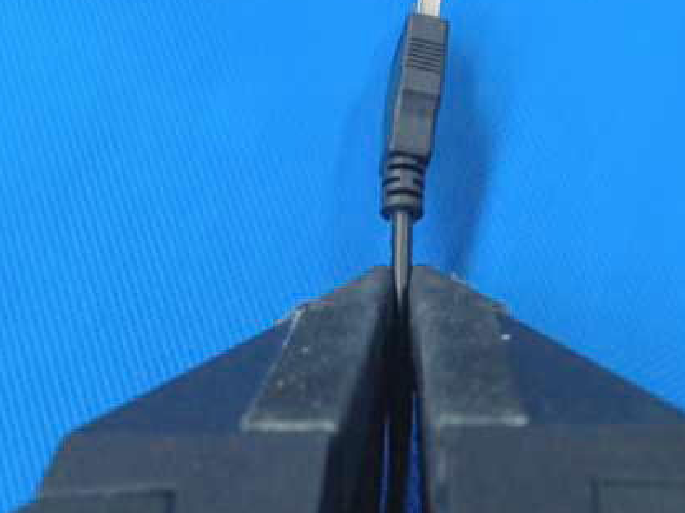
What's the distance to pixel (241, 457) from the camera position? Tell me briefly. About 8.9cm.
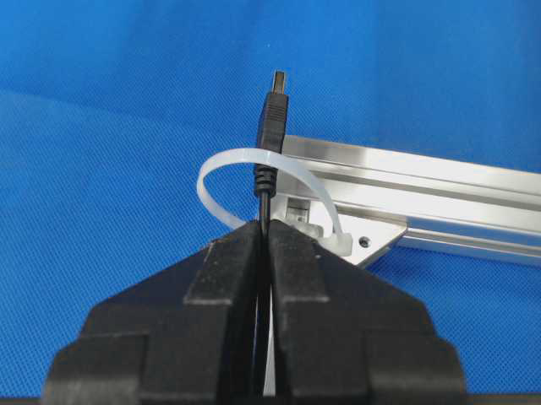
What's the distance to pixel (181, 256) from the camera position? Tell me briefly. About 21.6cm.
